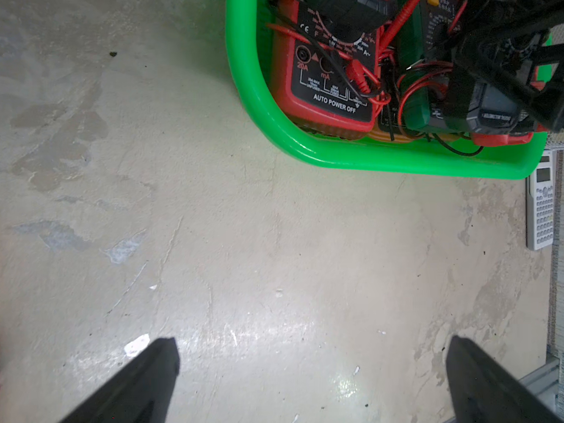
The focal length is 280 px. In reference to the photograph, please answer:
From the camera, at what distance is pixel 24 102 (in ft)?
0.627

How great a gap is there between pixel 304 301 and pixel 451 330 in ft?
0.850

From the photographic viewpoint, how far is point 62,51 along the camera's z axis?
19.6cm

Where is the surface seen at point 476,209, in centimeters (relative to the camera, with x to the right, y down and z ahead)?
(30.0, -0.2, 40.6)

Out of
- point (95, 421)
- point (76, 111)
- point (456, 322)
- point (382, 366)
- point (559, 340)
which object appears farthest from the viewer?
point (559, 340)

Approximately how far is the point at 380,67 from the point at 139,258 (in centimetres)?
24.4

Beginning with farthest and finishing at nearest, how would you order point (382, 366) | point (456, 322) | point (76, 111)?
1. point (456, 322)
2. point (382, 366)
3. point (76, 111)

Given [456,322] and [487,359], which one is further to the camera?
[456,322]

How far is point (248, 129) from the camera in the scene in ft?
0.816

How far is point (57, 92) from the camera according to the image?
0.197m

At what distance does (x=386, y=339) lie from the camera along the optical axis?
1.115 feet

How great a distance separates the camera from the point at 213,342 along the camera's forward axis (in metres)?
0.253

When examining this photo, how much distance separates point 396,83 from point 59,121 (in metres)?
0.253

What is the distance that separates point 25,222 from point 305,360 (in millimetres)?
246

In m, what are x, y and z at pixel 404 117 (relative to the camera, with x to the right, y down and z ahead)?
(0.110, -0.079, 0.240)

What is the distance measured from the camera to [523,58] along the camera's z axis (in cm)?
15.7

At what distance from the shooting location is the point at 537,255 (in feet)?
1.646

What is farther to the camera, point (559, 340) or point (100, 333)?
point (559, 340)

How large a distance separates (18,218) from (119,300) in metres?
0.077

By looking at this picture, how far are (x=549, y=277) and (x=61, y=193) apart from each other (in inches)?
30.51

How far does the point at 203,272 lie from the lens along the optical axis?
0.244m

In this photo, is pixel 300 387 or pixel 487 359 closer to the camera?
pixel 487 359

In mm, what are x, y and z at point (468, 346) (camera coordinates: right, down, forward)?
(56, 38, 82)
